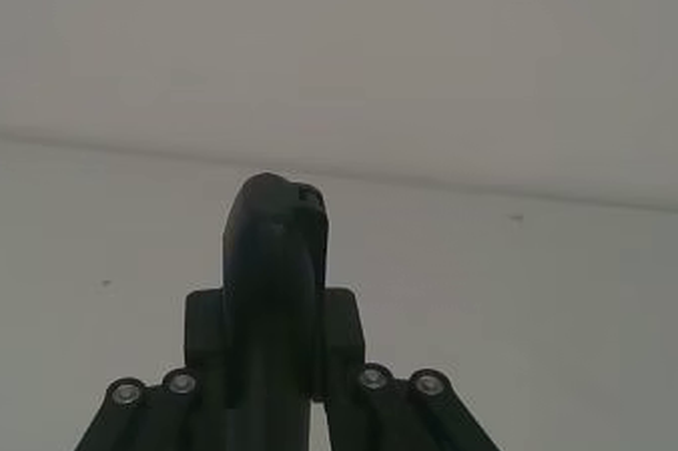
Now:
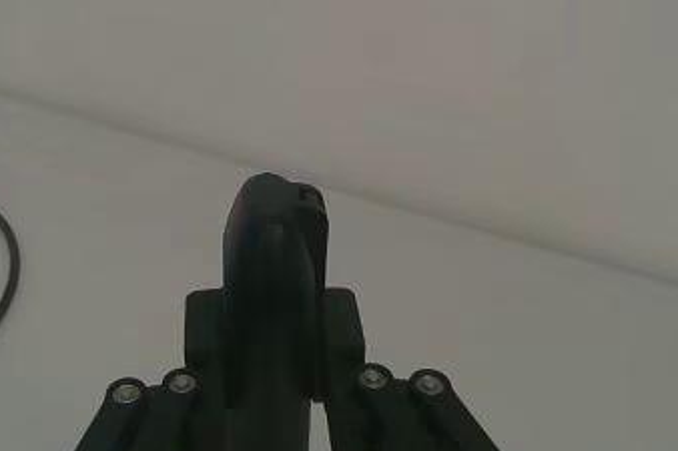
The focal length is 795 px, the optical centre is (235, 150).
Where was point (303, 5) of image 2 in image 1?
[149, 15]
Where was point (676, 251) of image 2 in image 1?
[467, 165]
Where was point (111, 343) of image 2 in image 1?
[23, 291]
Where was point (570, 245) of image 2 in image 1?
[389, 174]
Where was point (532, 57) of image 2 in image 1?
[329, 30]
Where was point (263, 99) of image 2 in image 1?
[132, 96]
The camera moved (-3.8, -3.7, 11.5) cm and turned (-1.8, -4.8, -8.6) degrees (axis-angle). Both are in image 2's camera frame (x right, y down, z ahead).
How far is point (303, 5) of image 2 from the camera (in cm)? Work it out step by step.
Match in image 1: (149, 15)
Lens distortion: small
With the camera's turn undone = (149, 15) rotated by (1.8, 4.8, 8.6) degrees = (238, -17)
Disparity in x = 238 − 303 = -65 px
Pixels from centre = 238 − 235 = 3 px
Depth = (focal length × move right − pixels from centre × move ahead) / disparity = (795 × (-3.8) − 3 × 11.5) / (-65) = (-3021 − 34.5) / (-65) = -3055.5 / (-65) = 47.0 cm
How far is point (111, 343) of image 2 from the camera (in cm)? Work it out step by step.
Match in image 1: (23, 291)
Lens distortion: small
With the camera's turn undone = (23, 291) rotated by (1.8, 4.8, 8.6) degrees = (77, 235)
Disparity in y = 235 − 343 = -108 px
Pixels from centre = 235 − 150 = 85 px
Depth = (focal length × move down − pixels from centre × move ahead) / disparity = (795 × (-3.7) − 85 × 11.5) / (-108) = (-2941.5 − 977.5) / (-108) = -3919 / (-108) = 36.3 cm
